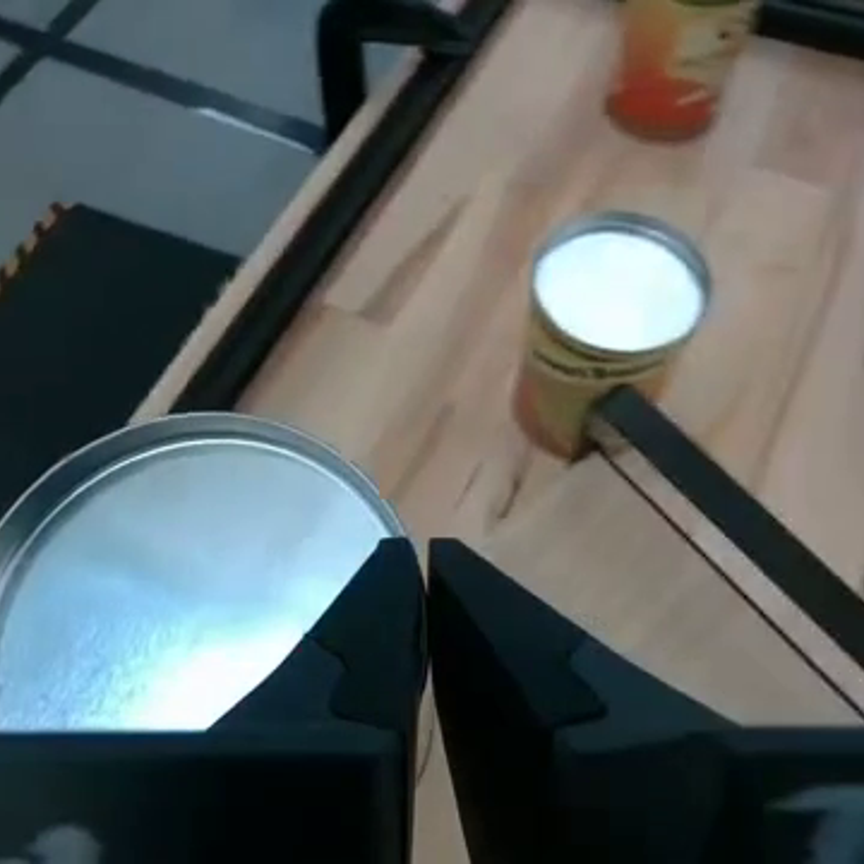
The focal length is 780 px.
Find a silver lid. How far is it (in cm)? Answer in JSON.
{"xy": [620, 272], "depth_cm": 29.9}
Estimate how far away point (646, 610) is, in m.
0.193
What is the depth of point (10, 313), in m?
1.498
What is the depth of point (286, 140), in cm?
164.4
